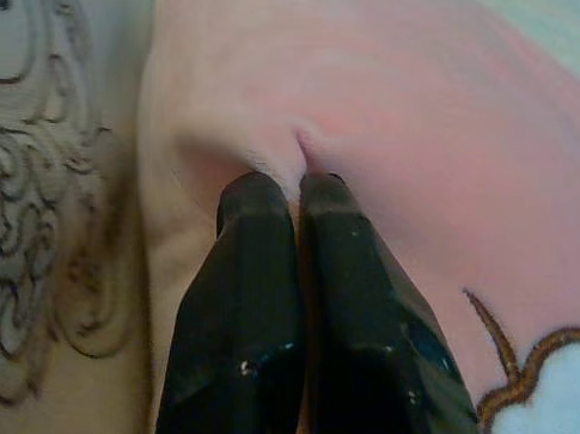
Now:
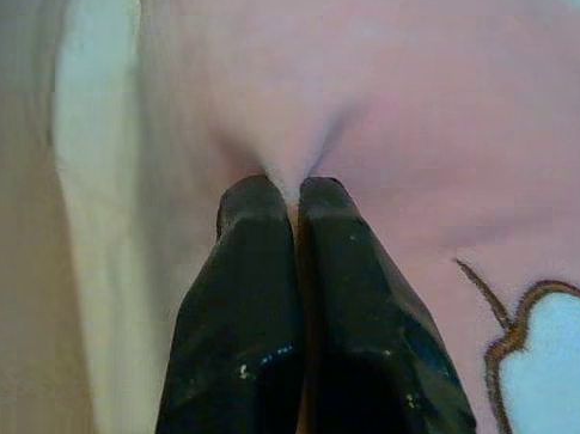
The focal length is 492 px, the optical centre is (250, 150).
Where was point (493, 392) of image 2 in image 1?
out of view
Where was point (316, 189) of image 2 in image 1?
on the gripper
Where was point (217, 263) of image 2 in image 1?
on the gripper
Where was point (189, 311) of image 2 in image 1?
on the gripper
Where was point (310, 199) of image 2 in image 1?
on the gripper
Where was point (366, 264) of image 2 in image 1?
on the gripper
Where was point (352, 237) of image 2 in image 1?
on the gripper
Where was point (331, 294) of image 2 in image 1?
on the gripper
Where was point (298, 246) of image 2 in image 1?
on the gripper
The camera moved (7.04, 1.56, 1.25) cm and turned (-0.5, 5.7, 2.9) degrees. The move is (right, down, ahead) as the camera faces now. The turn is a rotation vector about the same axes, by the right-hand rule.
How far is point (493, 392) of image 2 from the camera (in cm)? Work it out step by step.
Match in image 1: out of view, so can't triangulate
Depth by eye: about 10.9 cm
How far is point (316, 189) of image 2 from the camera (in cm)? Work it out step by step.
Match in image 1: it moves with the camera, so can't triangulate
Depth by eye: about 8.9 cm
